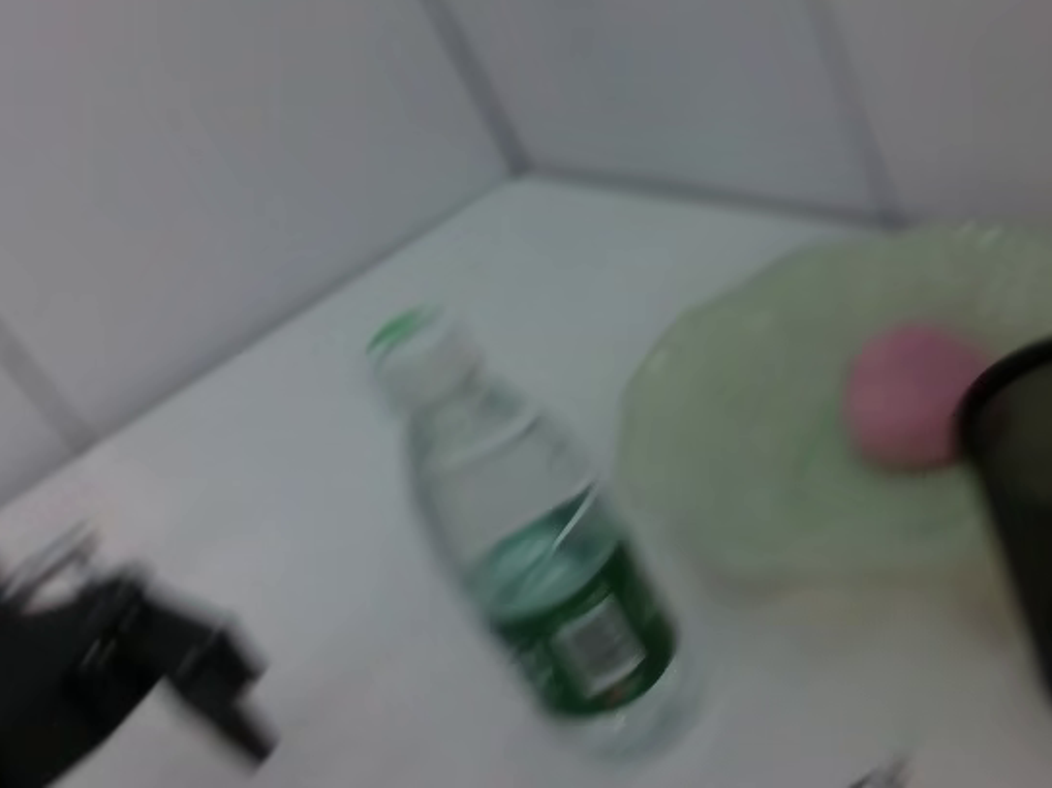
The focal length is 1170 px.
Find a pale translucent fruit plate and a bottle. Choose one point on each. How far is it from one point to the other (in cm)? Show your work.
Pale translucent fruit plate: at (737, 450), depth ≈ 51.8 cm
Bottle: at (526, 531), depth ≈ 36.8 cm
Difference across the image ≈ 8.1 cm
Depth difference = 51.8 - 36.8 = 15.0 cm
Straight-line distance = √(difference across the image² + depth difference²) = √(8.1² + 15.0²) = 17.0 cm
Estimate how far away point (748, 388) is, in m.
0.533
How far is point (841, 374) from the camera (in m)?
0.538
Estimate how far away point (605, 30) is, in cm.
77.6
